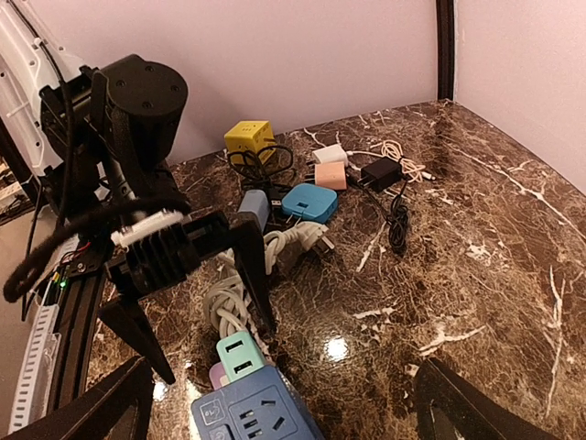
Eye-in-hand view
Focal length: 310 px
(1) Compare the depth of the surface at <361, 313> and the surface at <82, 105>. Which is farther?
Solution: surface at <361, 313>
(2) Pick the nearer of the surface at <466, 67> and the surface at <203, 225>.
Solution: surface at <203, 225>
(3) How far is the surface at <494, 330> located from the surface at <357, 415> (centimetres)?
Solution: 14.9
